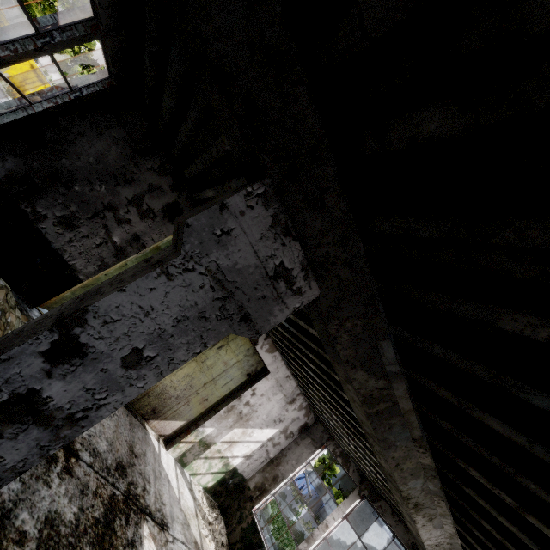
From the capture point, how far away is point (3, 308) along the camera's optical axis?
179 inches

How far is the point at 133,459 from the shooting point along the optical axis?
6512 mm

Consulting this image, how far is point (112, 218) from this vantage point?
6.59 m

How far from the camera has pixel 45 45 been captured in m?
3.82

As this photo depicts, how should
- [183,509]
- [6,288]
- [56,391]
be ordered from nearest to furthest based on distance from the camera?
[56,391] < [6,288] < [183,509]

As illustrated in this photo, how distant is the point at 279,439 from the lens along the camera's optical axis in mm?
10219

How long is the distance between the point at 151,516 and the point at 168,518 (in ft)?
2.51

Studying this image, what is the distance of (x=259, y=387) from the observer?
30.7 ft

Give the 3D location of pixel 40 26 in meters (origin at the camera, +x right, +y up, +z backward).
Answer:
(-3.19, 3.39, -3.74)

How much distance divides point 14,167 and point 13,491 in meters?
5.81

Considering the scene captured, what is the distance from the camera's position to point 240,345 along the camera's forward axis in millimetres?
9055

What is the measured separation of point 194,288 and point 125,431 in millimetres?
7402

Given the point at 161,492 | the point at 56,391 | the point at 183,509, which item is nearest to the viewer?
the point at 56,391

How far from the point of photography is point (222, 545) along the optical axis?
26.2 ft

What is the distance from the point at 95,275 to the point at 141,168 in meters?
2.92

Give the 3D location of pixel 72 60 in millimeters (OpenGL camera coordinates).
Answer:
(-22182, 23500, -30141)

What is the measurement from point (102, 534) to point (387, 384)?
5347 mm

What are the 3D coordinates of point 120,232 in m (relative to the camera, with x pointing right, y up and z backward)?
(-3.77, 1.04, -6.72)

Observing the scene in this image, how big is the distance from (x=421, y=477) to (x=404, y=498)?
0.37 m

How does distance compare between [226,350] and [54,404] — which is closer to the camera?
[54,404]

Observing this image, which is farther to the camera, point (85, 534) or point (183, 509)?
point (183, 509)

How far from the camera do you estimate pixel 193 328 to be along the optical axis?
5.07 ft

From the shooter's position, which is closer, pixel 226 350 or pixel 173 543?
pixel 173 543
